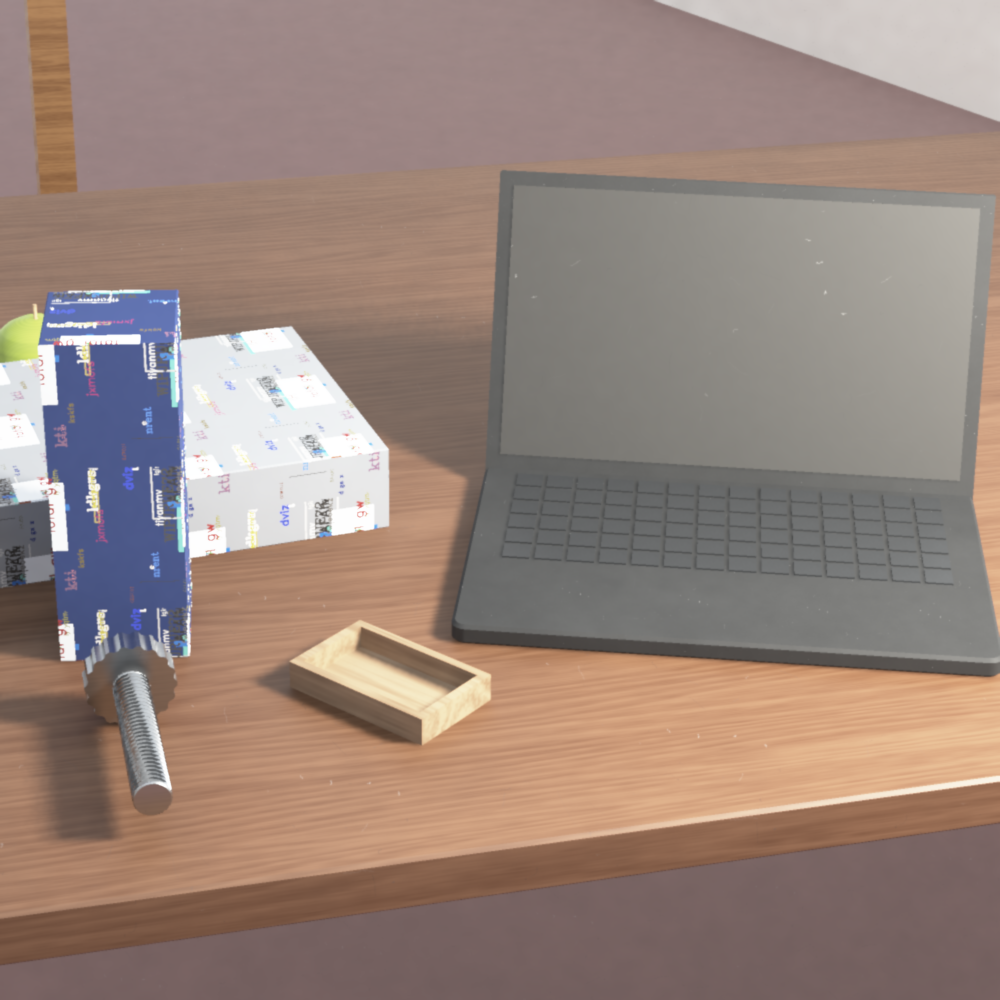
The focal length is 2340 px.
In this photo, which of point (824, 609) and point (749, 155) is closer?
point (824, 609)

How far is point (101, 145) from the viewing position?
13.795 feet

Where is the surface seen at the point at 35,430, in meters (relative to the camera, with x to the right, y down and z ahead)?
(-0.282, -0.042, 1.424)

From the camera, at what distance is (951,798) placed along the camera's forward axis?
1.200 meters

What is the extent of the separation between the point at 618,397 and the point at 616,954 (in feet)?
2.747

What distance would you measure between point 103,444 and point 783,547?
41.6 centimetres

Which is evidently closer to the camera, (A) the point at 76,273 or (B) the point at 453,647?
(B) the point at 453,647

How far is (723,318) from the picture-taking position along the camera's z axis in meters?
1.463

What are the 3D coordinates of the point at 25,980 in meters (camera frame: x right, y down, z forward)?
(-0.426, 0.432, 2.106)

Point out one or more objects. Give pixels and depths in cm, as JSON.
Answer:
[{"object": "tray", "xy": [390, 681], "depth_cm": 126.8}, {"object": "box", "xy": [116, 467], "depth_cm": 123.6}]

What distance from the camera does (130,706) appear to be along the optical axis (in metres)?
1.186

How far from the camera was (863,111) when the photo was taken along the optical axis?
4.481 meters

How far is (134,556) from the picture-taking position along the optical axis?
1.260m

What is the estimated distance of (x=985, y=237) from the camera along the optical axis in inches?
56.89

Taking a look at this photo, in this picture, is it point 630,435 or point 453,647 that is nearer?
point 453,647

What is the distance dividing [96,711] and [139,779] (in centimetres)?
10.2

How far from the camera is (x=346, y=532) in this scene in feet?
4.679

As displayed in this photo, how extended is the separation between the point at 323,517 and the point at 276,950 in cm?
84.5
